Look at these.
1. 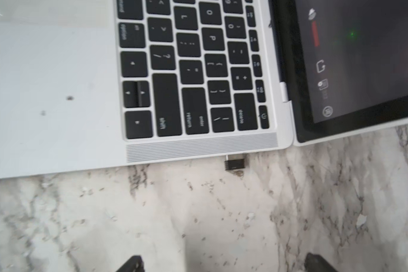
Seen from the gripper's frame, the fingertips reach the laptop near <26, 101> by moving 11.2 cm to the left, 6.3 cm up and 5.1 cm forward.
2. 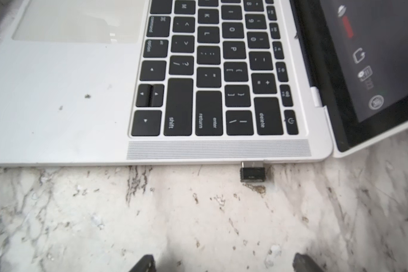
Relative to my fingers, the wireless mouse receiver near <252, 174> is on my right.
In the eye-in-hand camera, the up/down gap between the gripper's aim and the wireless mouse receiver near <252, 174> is 2.9 cm up.
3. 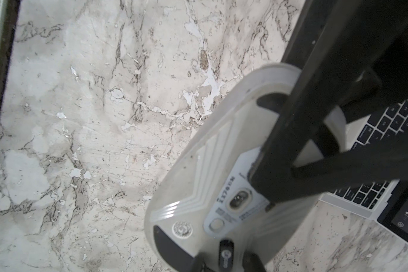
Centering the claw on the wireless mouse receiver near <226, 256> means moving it 0.2 cm to the right and 1.0 cm up.
